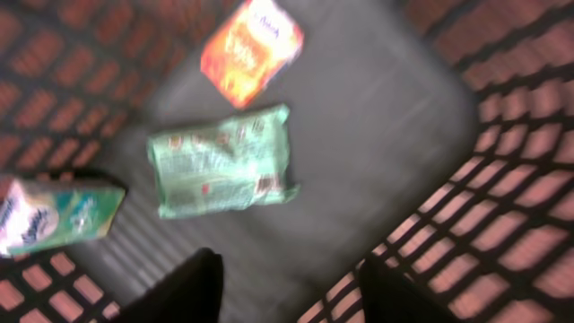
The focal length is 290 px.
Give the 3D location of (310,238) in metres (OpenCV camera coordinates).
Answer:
(0.021, 0.070, 0.270)

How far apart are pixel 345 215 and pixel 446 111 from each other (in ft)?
0.425

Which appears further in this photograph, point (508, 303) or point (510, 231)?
point (510, 231)

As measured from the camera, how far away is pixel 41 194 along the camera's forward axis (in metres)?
0.208

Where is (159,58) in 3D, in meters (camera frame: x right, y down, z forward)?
(-0.100, -0.080, 0.224)

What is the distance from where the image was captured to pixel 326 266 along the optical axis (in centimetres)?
27.1

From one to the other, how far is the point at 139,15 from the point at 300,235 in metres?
0.211

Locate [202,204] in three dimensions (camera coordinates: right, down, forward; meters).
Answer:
(-0.073, 0.035, 0.248)

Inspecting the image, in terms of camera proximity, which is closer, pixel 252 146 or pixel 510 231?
pixel 510 231

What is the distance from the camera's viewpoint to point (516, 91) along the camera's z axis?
19.9cm

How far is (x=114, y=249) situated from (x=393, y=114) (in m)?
0.292

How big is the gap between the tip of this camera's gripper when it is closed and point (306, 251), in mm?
184

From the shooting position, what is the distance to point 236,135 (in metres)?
0.247

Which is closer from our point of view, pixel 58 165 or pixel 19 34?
pixel 19 34

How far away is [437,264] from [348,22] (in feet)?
0.673

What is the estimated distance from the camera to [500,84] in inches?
8.34

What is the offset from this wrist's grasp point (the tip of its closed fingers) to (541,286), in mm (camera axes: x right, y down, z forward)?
(110, 20, 29)

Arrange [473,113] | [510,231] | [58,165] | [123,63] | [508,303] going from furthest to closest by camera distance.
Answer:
[473,113], [58,165], [123,63], [510,231], [508,303]

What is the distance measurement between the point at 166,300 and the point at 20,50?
0.522 feet

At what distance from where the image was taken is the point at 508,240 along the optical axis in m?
0.152

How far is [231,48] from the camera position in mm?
234

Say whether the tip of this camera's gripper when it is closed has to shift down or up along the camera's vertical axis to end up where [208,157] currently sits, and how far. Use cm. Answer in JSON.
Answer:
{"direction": "up", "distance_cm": 3.8}

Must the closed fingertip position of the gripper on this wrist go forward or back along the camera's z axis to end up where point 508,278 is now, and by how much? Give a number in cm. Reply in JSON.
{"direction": "forward", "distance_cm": 4.3}

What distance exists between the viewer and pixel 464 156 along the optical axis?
24.8 cm

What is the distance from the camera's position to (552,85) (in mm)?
171

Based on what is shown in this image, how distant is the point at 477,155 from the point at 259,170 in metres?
0.176

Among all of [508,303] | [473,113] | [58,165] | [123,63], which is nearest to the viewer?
[508,303]
